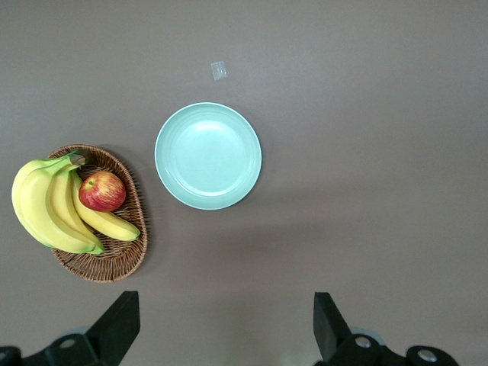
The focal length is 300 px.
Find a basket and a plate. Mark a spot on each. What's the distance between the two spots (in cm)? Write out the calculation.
Basket: at (123, 260), depth ≈ 60.6 cm
Plate: at (207, 156), depth ≈ 56.2 cm
Offset across the image ≈ 27.6 cm
Depth offset = 60.6 - 56.2 = 4.4 cm
Straight-line distance = sqrt(offset across the image^2 + depth offset^2) = sqrt(27.6^2 + 4.4^2) = 27.9 cm
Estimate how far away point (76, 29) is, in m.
0.533
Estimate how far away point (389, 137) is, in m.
0.542
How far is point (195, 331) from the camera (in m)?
0.645
